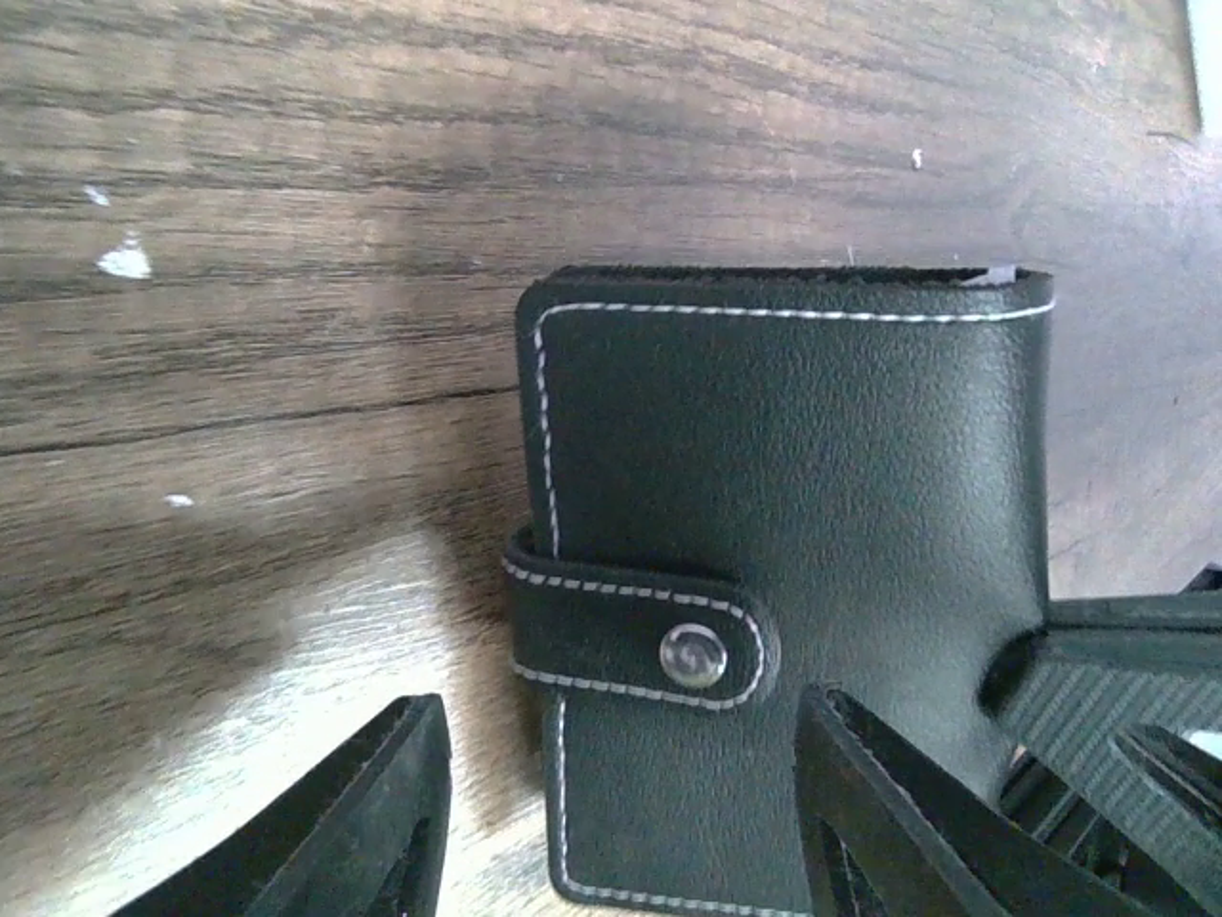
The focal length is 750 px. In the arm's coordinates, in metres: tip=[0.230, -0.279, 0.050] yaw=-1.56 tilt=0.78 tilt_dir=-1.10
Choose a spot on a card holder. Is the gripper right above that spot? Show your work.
Card holder: at (787, 463)
Where the gripper would land: (534, 690)
Gap right in the picture ≈ 0.019 m
Gap up in the picture ≈ 0.035 m
Picture right, in the arm's axes = (cos(yaw), sin(yaw)) = (cos(-1.56), sin(-1.56)) = (0.011, -1.000)
Picture up, in the arm's axes = (-sin(yaw), cos(yaw)) = (1.000, 0.011)
Move = gap right · picture right + gap up · picture up = 0.019 · (0.011, -1.000) + 0.035 · (1.000, 0.011) = (0.035, -0.019) m
New position = tip + move = (0.230, -0.279) + (0.035, -0.019) = (0.265, -0.298) m
Length of the move = √(0.035² + (-0.019)²) = 0.040 m
Lined up (within 0.02 m)? 0.040 ≥ 0.02, so no
